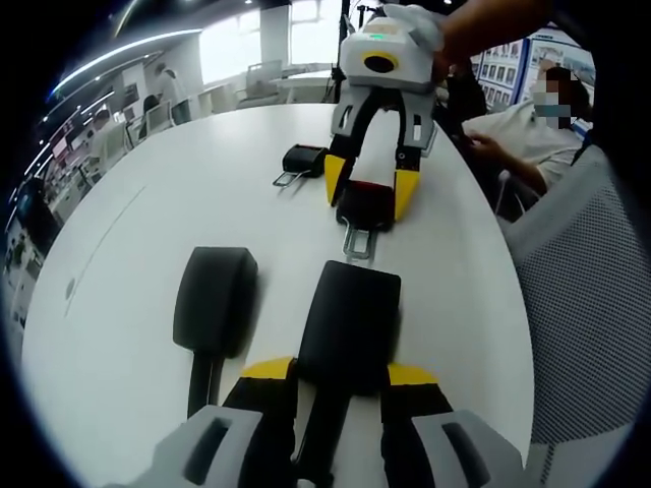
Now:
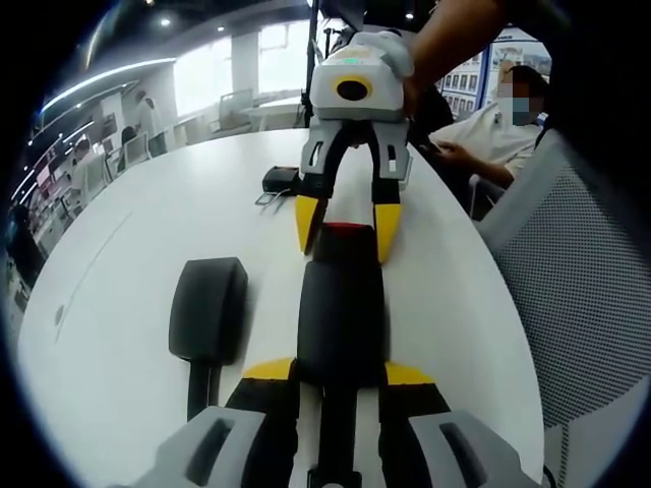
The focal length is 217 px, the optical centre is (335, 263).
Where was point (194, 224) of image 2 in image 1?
[209, 201]
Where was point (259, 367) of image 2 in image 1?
[258, 366]
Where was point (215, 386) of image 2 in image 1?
[216, 380]
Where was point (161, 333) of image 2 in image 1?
[167, 317]
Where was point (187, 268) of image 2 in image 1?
[195, 256]
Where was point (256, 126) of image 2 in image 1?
[284, 97]
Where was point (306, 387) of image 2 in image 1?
[306, 386]
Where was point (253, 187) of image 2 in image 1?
[274, 163]
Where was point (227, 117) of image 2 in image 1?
[254, 87]
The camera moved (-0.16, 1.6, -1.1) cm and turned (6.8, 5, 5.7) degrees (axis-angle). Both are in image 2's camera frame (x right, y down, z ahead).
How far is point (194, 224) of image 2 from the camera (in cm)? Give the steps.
In image 1: (209, 201)
Lens distortion: too large to triangulate
Depth ≈ 22.4 cm
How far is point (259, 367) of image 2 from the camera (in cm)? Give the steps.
In image 1: (258, 366)
Lens distortion: too large to triangulate
Depth ≈ 9.3 cm
